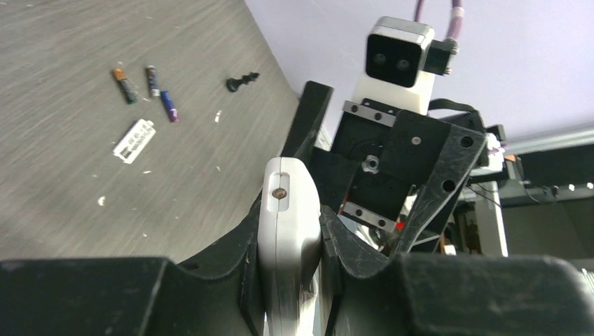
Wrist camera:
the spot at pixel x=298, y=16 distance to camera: 0.66 m
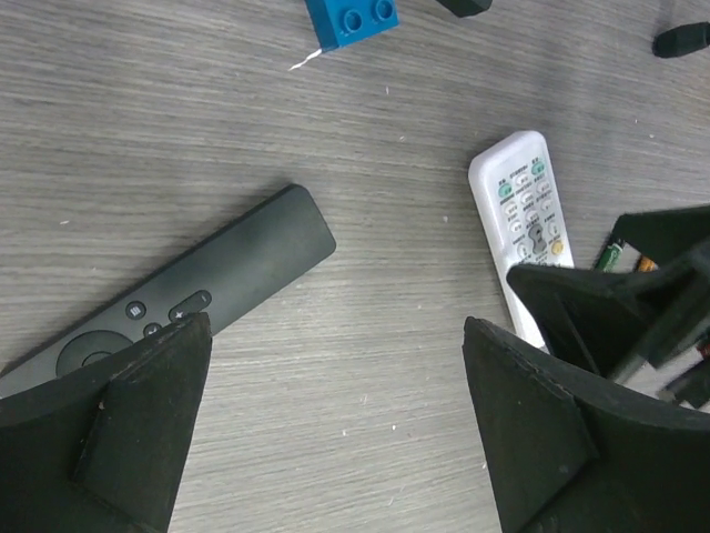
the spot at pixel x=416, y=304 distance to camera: 0.28 m
